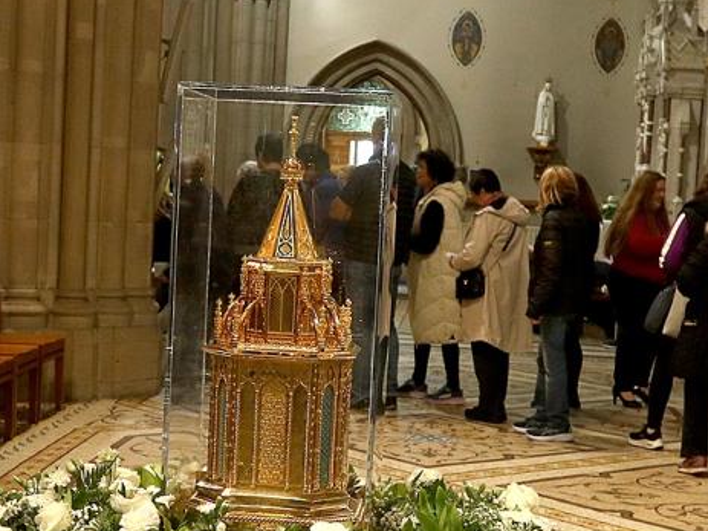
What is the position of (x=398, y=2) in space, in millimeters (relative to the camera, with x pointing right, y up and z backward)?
(716, 4306, -26413)

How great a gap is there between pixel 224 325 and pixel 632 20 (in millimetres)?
24011

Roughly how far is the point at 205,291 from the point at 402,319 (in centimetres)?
794

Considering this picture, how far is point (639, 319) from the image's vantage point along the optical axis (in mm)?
10761

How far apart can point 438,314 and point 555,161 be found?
16.1m

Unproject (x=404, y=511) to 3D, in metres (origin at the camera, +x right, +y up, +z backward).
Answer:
(0.10, -0.51, -3.25)

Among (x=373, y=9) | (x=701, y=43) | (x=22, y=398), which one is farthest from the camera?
(x=373, y=9)

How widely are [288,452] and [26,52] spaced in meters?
7.04

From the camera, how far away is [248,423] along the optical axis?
124 inches

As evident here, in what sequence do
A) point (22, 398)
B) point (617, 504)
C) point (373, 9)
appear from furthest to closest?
point (373, 9)
point (22, 398)
point (617, 504)

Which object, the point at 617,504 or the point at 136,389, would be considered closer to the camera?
the point at 617,504

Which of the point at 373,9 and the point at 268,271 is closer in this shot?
the point at 268,271

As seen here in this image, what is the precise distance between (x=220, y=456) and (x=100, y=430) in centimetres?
577

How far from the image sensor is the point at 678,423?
10.6 metres

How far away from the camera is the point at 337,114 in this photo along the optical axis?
3125 mm

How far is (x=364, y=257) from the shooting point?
3215mm

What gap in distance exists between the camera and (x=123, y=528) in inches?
114

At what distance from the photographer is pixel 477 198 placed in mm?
10224

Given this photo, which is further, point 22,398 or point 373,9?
point 373,9

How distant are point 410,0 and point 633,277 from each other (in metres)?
16.4

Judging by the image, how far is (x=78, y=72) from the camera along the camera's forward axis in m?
10.0

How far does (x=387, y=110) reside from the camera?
10.5 feet

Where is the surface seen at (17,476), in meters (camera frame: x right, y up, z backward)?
(-1.52, -0.95, -7.10)
